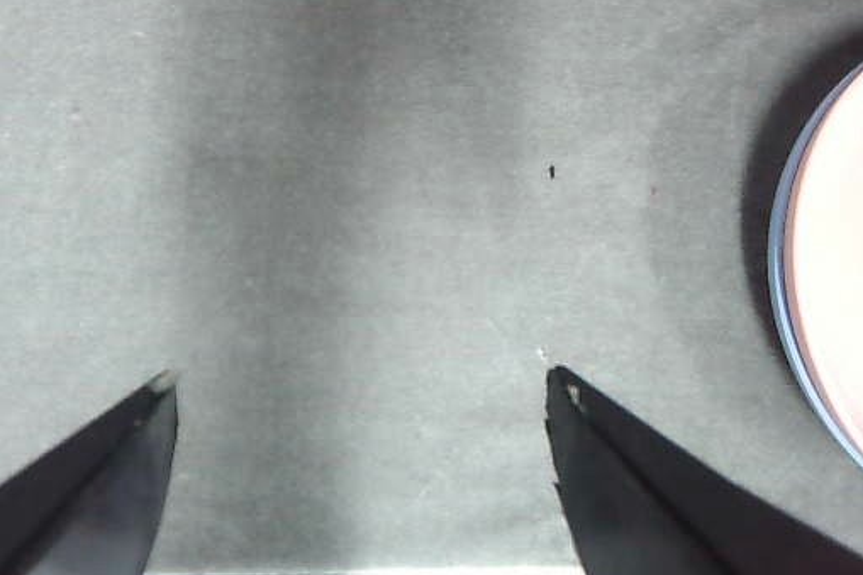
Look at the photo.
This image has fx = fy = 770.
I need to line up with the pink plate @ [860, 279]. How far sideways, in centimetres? 20.0 centimetres to the right
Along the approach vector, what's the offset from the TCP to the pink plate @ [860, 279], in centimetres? 17.8 centimetres
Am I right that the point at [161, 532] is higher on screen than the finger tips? no
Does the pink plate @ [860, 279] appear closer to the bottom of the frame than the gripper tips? no
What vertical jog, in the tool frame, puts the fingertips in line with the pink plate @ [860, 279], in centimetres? 6.5 centimetres down
